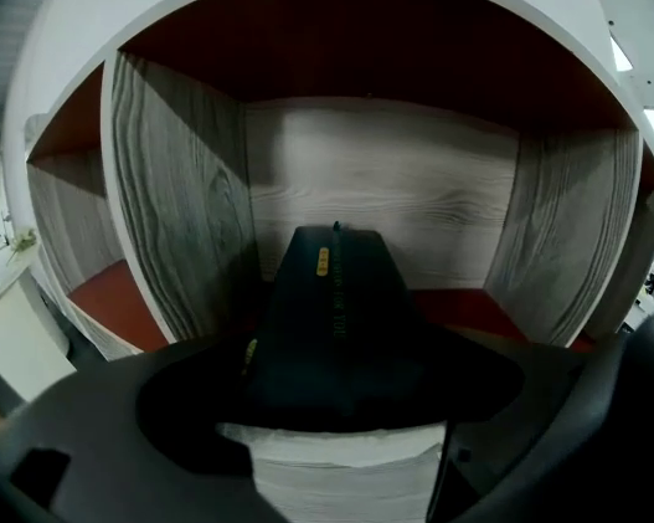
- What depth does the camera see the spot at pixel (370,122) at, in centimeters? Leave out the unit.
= 13.6
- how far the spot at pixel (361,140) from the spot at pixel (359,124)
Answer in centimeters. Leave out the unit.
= 1.5
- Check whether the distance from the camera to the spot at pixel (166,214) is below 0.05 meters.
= No.
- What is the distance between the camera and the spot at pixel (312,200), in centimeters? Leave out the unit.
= 17.5
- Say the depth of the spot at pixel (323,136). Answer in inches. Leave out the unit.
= 5.7
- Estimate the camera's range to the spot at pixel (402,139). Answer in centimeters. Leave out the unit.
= 14.0
